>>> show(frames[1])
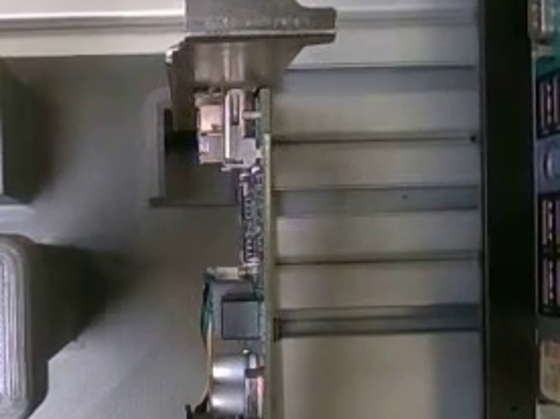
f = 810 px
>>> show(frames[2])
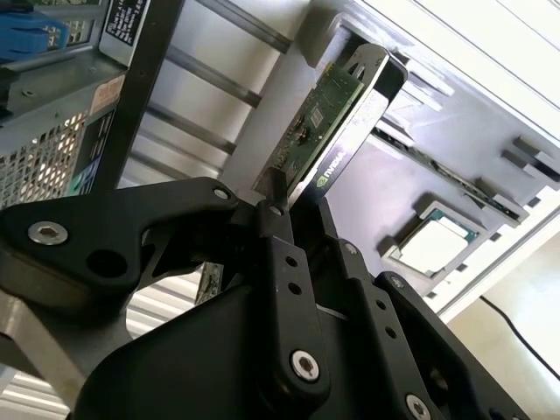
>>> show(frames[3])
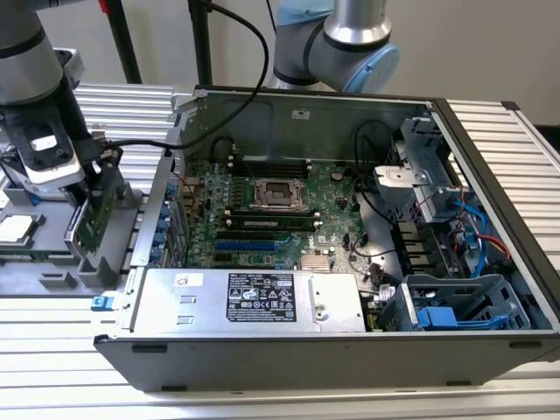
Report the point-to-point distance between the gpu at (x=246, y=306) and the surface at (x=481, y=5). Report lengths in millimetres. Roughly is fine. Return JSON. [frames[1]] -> {"value_mm": 137}
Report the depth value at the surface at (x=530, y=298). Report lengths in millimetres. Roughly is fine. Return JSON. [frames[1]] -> {"value_mm": 254}
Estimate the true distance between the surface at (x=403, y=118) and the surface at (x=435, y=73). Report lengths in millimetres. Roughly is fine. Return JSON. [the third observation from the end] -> {"value_mm": 18}
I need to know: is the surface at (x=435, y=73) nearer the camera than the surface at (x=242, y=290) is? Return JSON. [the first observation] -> {"value": false}
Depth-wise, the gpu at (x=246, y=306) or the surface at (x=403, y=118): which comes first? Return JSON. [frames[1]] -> {"value": "gpu at (x=246, y=306)"}
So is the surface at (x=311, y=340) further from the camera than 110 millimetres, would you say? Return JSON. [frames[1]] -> {"value": true}
